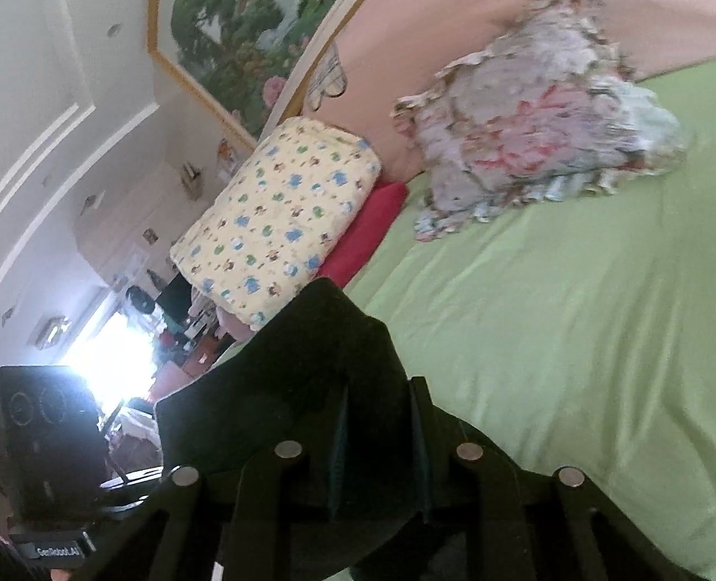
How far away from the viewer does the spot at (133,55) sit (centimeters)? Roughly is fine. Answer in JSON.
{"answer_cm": 130}
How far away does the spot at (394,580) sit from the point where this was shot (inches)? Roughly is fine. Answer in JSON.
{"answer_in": 7}
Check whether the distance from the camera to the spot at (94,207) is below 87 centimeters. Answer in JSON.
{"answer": false}
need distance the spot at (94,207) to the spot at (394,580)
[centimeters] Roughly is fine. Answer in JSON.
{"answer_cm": 313}
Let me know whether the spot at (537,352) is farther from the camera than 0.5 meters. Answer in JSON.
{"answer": false}
